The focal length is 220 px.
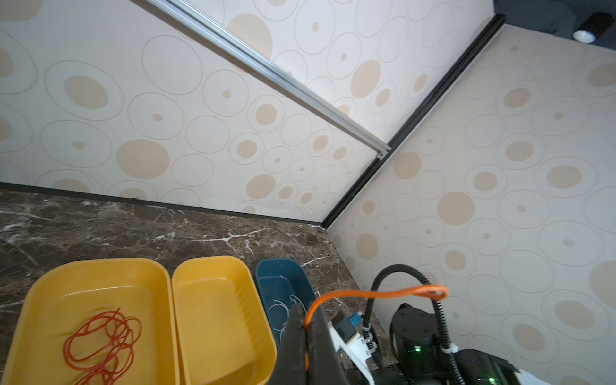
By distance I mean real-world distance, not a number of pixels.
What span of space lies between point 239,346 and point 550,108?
96.2 centimetres

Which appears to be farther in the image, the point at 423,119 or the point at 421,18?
the point at 423,119

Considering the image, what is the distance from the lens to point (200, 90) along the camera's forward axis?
47.6cm

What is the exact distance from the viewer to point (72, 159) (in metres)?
0.453

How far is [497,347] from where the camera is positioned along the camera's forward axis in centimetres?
59.8

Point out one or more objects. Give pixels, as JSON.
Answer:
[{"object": "orange cable", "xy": [376, 293]}]

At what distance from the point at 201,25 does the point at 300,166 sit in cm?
46.4

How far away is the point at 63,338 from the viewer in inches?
12.26

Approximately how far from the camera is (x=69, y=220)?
1.389 feet

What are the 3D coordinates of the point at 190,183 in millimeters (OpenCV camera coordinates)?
(-329, -25, 616)

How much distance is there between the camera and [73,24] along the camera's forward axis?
0.339 meters

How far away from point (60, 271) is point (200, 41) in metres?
0.425

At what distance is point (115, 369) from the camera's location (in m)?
0.318

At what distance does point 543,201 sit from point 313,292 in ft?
2.149

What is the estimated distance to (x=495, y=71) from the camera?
0.688m

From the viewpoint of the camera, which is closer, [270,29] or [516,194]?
[270,29]

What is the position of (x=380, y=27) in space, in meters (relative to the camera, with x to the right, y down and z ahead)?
(0.192, -0.395, 0.551)

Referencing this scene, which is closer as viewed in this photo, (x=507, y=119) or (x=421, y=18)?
(x=421, y=18)
